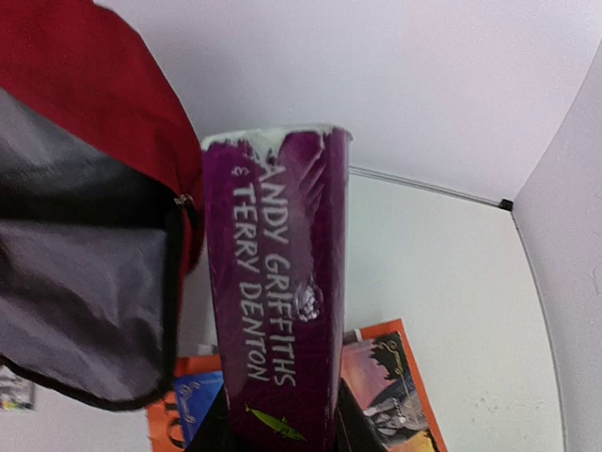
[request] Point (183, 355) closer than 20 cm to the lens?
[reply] No.
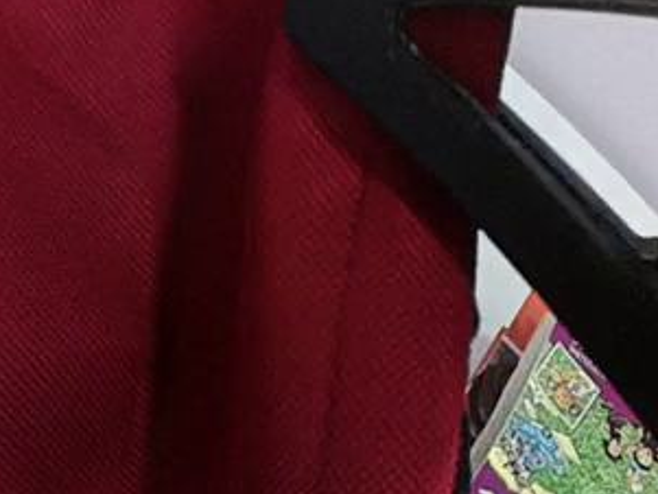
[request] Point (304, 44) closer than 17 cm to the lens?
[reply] Yes.
